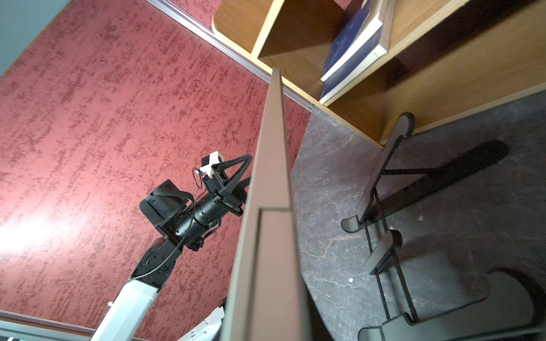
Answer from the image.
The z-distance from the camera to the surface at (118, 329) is 0.321 meters.
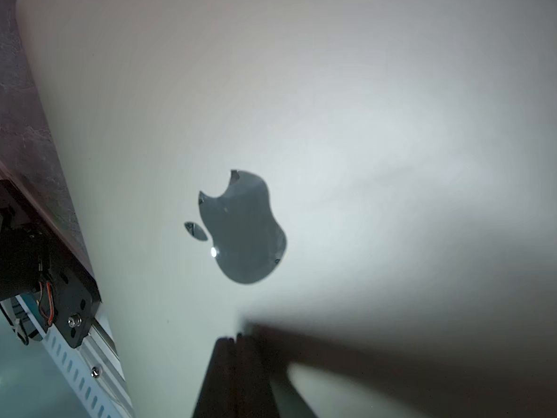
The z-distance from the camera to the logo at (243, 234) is 0.092 meters.
